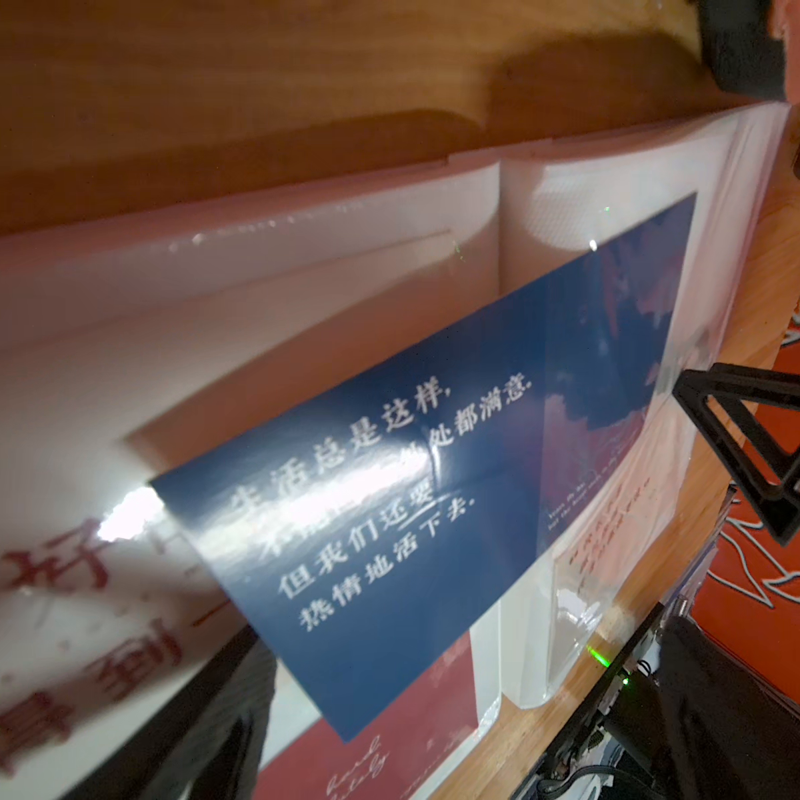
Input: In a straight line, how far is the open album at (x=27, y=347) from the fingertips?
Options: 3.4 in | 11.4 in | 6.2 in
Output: 3.4 in
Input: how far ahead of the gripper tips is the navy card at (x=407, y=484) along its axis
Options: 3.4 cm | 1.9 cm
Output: 1.9 cm
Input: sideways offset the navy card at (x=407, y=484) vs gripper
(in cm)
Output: 1.4 cm to the left.
